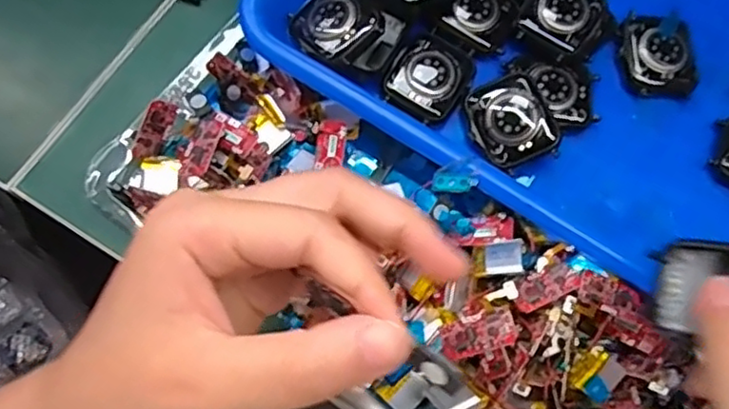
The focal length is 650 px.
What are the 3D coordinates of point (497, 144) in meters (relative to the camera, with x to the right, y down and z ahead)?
(0.061, -0.028, 0.300)

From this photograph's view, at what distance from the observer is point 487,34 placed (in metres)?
0.319

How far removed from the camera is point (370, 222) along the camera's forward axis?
198 mm

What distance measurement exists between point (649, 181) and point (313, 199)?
192 mm

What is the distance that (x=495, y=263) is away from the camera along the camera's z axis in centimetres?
27.2

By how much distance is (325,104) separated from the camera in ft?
1.014

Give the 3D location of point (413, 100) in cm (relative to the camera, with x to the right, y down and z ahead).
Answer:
(2.3, -5.0, 30.6)

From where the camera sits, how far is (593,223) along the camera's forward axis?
1.018 ft

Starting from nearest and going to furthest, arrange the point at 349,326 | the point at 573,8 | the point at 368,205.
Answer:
the point at 349,326, the point at 368,205, the point at 573,8

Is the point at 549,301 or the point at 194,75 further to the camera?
the point at 194,75

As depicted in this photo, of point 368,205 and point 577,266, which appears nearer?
point 368,205

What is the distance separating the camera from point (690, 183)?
31.6 cm

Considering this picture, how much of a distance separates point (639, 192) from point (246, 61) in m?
0.201

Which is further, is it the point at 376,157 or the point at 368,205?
the point at 376,157

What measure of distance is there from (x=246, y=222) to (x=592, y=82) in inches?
8.28

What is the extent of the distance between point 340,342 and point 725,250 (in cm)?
13.7

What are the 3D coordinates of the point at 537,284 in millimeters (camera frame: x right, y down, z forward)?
(73, 34, 277)

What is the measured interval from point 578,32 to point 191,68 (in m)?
0.188

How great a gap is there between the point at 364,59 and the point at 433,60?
0.033 metres

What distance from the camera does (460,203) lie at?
0.994 feet

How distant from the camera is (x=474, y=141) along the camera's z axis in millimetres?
305

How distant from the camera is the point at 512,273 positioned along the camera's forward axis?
0.268 metres

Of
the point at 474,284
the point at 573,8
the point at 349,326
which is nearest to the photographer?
the point at 349,326
